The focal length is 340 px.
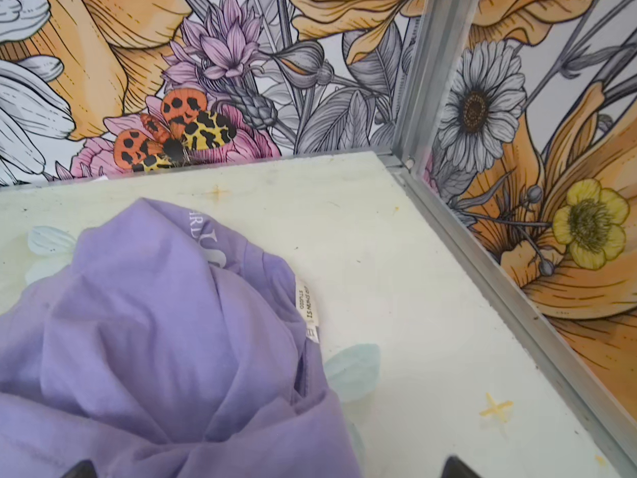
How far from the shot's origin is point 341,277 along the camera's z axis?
29.6 cm

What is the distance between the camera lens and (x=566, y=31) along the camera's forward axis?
323mm

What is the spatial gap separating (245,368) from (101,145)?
0.366 metres

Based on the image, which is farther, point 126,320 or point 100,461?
point 126,320

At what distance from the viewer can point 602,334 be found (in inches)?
11.90

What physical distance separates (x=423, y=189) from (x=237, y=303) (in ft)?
1.099

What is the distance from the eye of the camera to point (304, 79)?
43.3cm

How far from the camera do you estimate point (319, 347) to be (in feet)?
0.760

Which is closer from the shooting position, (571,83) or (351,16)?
(571,83)

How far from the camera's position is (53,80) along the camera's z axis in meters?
0.344

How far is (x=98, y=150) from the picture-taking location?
15.66 inches

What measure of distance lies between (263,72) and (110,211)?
0.742ft

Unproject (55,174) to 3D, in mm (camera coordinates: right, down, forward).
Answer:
(-331, -77, 395)

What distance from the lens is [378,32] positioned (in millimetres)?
431

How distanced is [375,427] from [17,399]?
0.608 ft

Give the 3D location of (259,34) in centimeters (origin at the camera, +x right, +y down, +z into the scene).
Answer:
(-6.8, -20.3, 38.9)

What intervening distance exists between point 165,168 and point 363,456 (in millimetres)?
392

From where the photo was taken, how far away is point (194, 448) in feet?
0.402

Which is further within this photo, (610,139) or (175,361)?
(610,139)

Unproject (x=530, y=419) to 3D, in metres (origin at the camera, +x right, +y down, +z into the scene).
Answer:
(0.128, 0.105, 0.221)

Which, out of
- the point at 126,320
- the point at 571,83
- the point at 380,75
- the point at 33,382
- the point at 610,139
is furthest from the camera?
the point at 380,75

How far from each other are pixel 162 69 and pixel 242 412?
1.181 ft

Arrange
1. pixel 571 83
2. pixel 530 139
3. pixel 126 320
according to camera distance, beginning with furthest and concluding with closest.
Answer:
pixel 530 139
pixel 571 83
pixel 126 320
